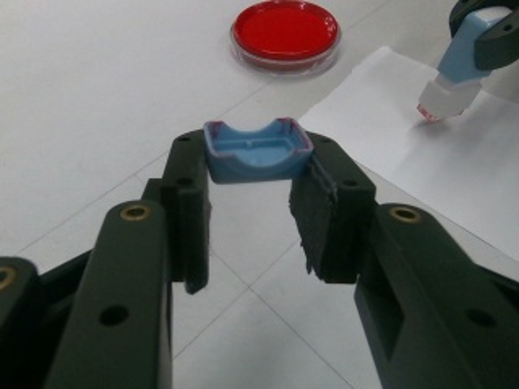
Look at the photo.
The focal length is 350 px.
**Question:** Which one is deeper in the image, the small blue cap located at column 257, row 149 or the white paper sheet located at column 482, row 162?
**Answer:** white paper sheet

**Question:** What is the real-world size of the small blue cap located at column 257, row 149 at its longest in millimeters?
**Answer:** 31

